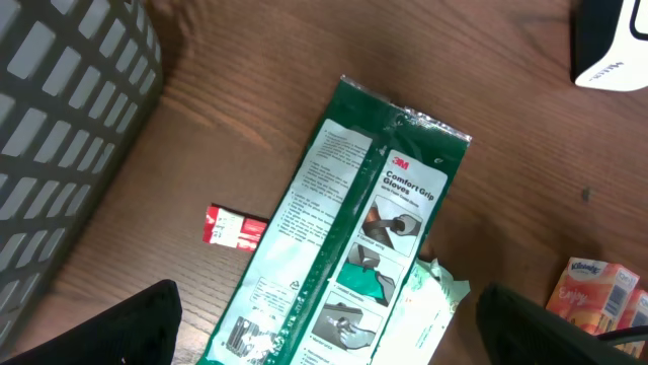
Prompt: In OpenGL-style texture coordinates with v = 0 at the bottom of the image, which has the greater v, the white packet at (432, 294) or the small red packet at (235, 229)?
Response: the small red packet

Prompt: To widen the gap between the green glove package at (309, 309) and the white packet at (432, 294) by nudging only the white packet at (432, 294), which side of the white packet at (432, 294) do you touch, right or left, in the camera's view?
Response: left

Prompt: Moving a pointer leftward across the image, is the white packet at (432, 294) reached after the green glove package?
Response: no

